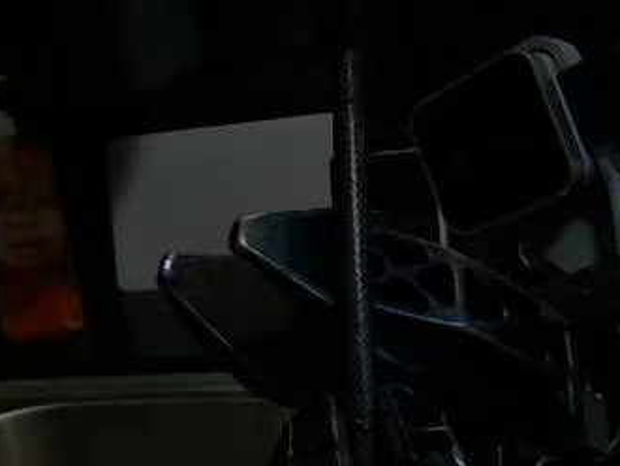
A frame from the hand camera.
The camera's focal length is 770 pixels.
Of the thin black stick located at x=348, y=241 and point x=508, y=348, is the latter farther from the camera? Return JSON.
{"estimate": true}

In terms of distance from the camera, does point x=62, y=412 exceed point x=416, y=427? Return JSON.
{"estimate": true}

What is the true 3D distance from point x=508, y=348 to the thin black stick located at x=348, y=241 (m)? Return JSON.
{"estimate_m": 0.047}

